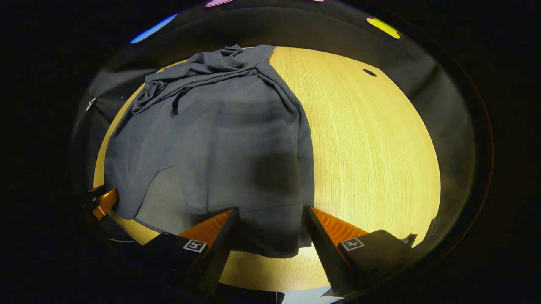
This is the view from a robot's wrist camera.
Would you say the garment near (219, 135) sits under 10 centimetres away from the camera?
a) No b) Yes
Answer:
a
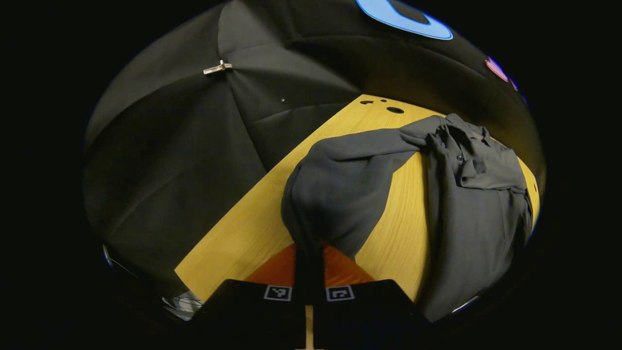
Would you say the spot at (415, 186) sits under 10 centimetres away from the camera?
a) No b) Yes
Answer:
a
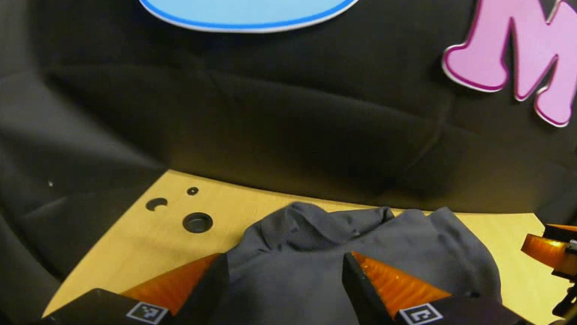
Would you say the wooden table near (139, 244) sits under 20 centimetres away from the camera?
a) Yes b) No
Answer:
b
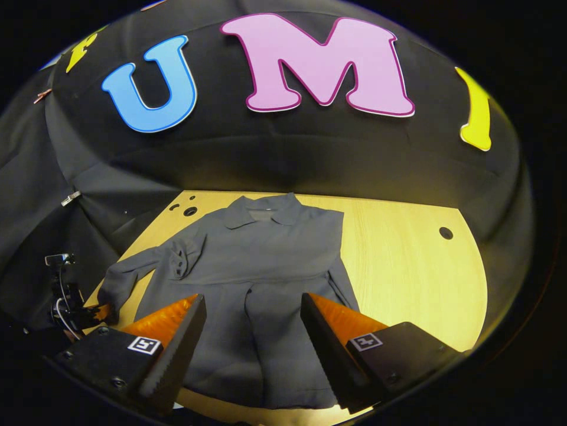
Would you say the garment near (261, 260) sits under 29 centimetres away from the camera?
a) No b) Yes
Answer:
a
